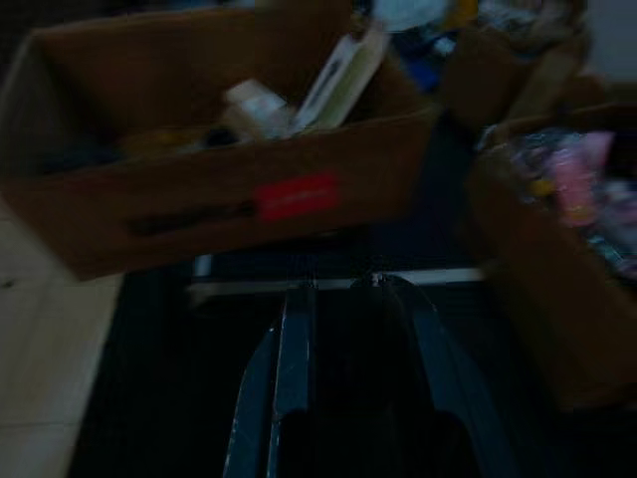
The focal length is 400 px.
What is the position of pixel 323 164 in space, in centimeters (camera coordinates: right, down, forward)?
(0.4, -7.7, 44.5)

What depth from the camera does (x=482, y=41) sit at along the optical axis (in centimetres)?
111.0

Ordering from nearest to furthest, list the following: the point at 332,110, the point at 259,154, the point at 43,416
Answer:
1. the point at 259,154
2. the point at 332,110
3. the point at 43,416

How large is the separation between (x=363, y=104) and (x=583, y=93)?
679 millimetres

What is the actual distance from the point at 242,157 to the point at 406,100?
0.22 meters

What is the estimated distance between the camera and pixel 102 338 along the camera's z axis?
2.876ft

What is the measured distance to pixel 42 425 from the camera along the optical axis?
0.77m

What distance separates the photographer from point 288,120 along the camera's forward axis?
0.63m

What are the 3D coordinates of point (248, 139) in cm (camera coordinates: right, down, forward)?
(-9.9, -13.2, 56.2)

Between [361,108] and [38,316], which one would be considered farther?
[38,316]

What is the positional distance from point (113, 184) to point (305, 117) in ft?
1.05

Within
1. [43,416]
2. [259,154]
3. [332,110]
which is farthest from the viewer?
[43,416]

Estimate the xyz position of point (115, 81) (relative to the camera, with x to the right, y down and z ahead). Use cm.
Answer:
(-30.7, -23.2, 60.8)

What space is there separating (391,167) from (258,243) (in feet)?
0.64

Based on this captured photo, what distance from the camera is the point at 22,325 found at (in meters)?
0.90

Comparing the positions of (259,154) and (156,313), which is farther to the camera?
(156,313)

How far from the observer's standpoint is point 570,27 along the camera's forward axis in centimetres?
105.8

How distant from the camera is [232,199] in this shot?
449mm

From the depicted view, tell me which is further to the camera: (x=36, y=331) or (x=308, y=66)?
(x=36, y=331)

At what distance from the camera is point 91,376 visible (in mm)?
823

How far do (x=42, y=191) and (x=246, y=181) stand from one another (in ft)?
0.62

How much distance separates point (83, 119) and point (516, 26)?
3.392 ft

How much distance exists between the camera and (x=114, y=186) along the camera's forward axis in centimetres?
39.3
